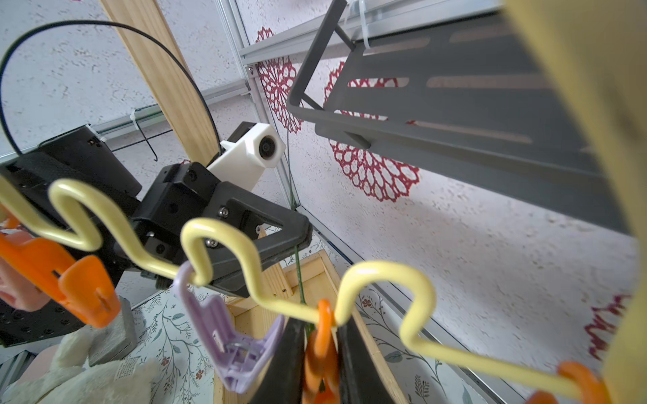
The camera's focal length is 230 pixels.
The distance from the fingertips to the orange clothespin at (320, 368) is 2.2 centimetres.
